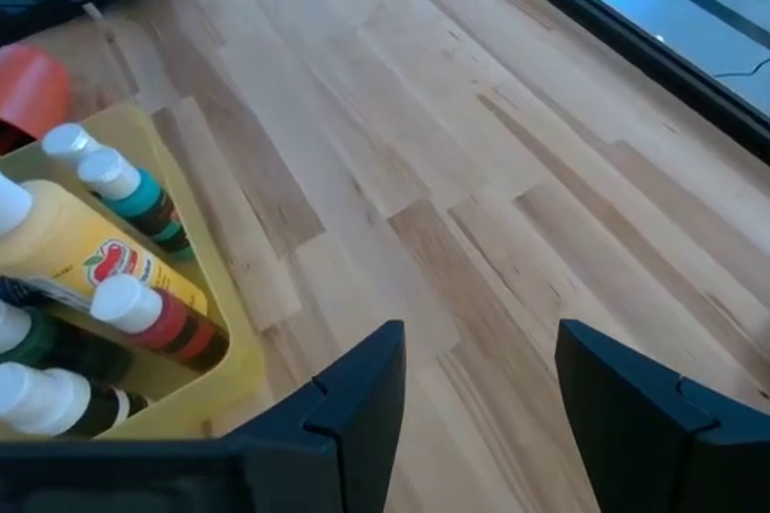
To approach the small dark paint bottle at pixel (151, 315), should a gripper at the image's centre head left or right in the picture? Left
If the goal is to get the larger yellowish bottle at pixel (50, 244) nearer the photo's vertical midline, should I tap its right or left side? Left
